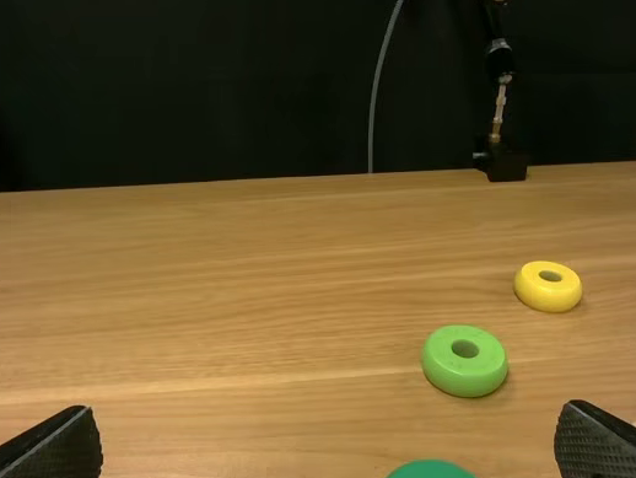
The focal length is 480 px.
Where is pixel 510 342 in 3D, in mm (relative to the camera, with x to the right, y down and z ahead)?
(134, 72, 331)

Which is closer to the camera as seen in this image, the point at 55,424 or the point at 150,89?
the point at 55,424

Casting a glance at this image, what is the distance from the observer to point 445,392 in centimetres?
29.0

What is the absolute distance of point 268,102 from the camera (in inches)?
25.77

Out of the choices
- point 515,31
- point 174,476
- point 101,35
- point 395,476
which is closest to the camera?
point 395,476

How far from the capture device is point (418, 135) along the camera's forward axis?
27.14 inches

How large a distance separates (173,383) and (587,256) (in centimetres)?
36.6

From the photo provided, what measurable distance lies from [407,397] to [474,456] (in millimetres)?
52

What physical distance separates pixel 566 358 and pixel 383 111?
0.45 meters

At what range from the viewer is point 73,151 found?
663 millimetres

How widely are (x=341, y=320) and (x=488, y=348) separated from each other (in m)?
0.11

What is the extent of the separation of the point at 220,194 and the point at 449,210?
0.27 metres

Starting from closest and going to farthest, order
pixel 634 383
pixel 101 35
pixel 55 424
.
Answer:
pixel 55 424
pixel 634 383
pixel 101 35

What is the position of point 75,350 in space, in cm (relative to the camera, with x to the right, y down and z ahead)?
(-17.0, 7.9, 33.3)

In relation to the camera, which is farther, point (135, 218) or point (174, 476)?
point (135, 218)

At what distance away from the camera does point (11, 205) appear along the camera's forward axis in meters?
0.56

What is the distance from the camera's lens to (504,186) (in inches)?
22.64

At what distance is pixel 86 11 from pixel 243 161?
0.26 m

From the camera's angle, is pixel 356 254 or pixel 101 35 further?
pixel 101 35

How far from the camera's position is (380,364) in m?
0.31

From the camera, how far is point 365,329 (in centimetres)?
34.6

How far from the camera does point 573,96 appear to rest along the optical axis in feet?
2.23

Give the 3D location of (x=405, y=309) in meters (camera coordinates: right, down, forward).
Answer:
(0.067, 0.054, 0.367)
